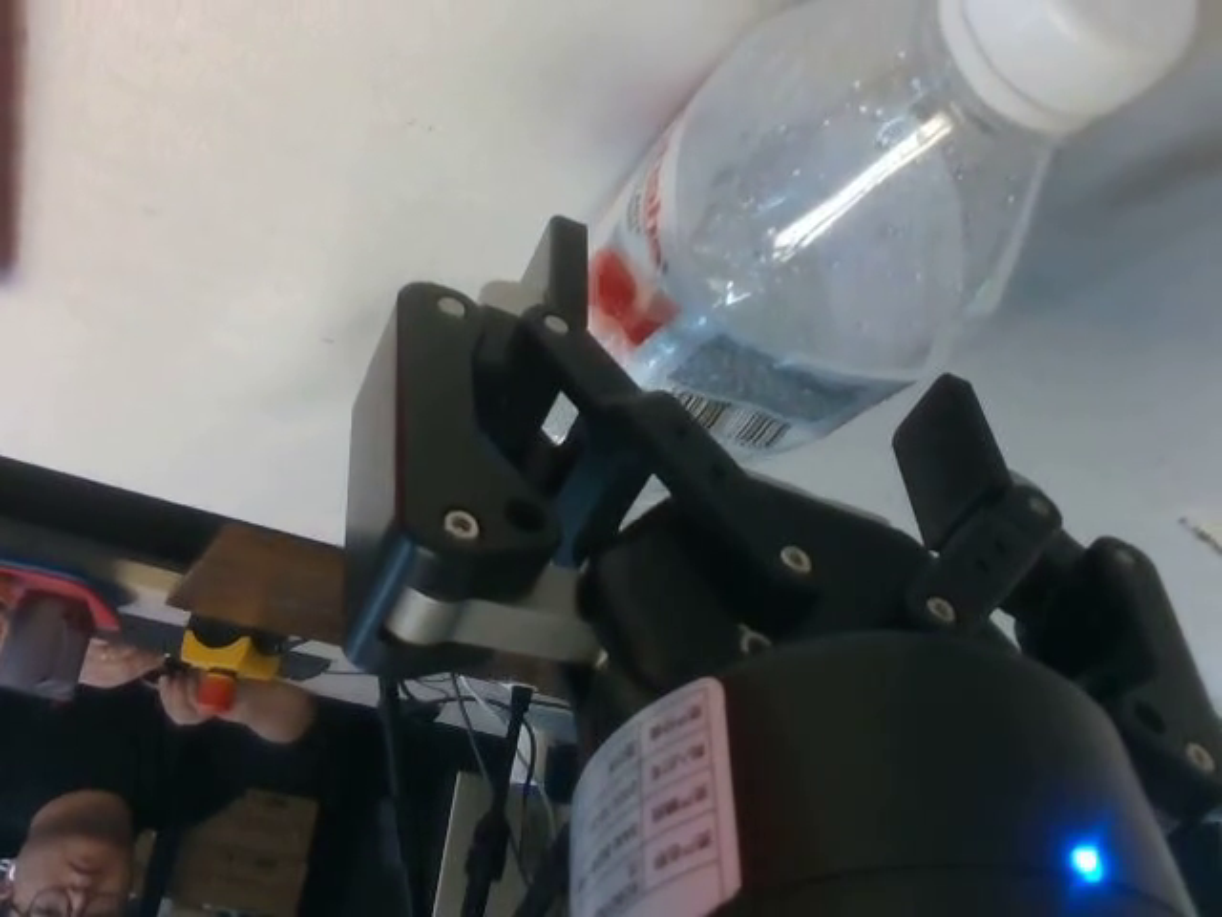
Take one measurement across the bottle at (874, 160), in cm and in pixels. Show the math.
Actual size ≈ 6.6 cm
Edges: (730, 53), (1012, 263)
Apparent size = √((1012 - 730)² + (263 - 53)²) = 352 px
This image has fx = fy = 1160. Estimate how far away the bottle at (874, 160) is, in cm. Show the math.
Depth = focal length × actual size / apparent size = 1160 × 6.6 / 352 = 21.8 cm
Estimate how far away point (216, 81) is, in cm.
27.3
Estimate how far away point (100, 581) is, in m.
1.201
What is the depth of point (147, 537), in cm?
121.0
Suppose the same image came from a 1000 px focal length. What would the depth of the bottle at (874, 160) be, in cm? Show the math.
Depth = focal length × actual size / apparent size = 1000 × 6.6 / 352 = 18.8 cm
